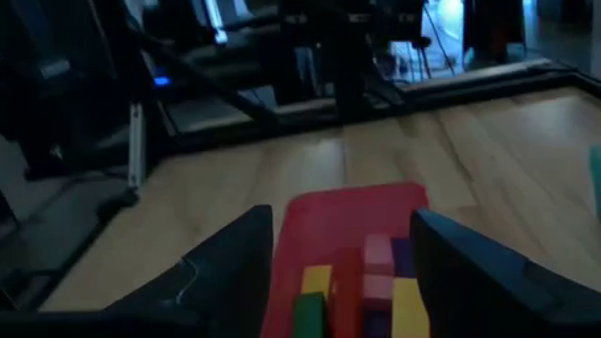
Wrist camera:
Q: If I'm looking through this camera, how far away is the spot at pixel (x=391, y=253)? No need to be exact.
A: 36 centimetres.
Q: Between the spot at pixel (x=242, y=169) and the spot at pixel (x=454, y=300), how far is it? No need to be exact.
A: 60 centimetres.
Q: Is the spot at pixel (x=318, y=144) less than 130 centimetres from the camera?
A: Yep.
